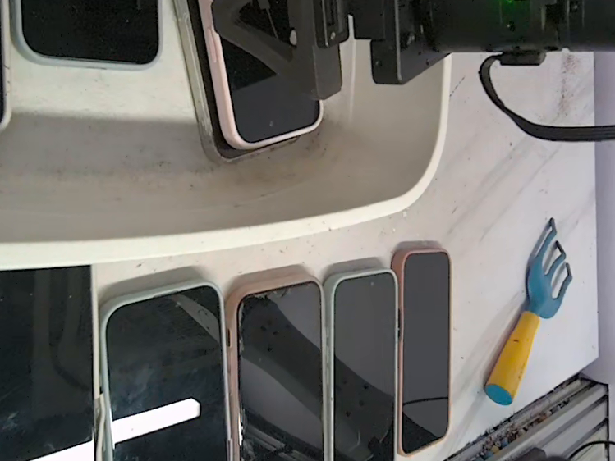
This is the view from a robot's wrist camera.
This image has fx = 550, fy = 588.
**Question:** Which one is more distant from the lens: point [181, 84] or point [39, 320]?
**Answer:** point [181, 84]

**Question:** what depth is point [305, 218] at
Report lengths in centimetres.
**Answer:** 27.1

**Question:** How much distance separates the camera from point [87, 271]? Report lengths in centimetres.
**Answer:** 26.4

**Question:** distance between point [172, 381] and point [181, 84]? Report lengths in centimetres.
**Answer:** 15.3

